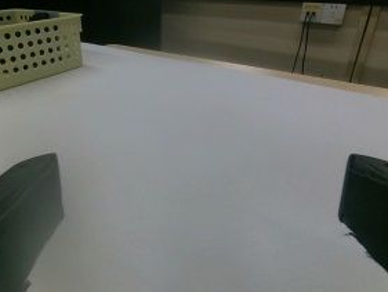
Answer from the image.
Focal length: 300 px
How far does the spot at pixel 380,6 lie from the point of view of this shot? 1.264 m
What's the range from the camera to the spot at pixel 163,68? 0.493 m
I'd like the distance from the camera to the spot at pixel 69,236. 0.185 m
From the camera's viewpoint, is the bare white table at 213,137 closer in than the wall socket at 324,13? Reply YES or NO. YES
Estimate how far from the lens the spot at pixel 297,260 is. 0.175 m
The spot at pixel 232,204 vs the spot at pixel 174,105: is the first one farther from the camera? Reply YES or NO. NO
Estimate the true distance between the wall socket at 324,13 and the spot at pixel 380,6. 0.202 m
